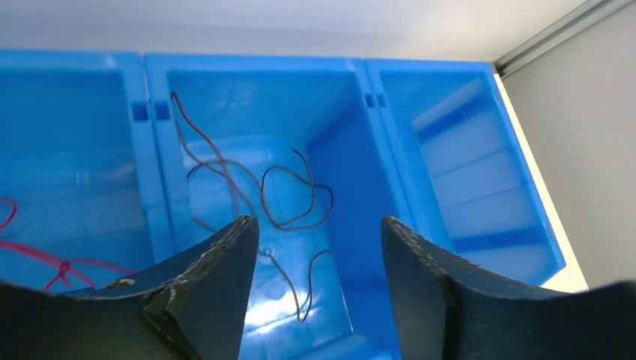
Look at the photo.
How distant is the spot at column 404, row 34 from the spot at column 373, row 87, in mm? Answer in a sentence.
The straight-line distance between the spot at column 373, row 87 and the spot at column 404, row 34 is 186mm.
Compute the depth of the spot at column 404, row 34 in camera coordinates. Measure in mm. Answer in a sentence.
The spot at column 404, row 34 has a depth from the camera of 393mm.
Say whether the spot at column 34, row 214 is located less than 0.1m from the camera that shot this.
No.
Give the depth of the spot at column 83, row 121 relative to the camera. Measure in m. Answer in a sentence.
The estimated depth of the spot at column 83, row 121 from the camera is 0.212m.
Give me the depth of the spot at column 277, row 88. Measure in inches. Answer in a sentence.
Looking through the camera, the spot at column 277, row 88 is about 9.5in away.
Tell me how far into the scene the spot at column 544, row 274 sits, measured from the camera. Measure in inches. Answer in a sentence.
From the viewpoint of this photo, the spot at column 544, row 274 is 11.6in away.
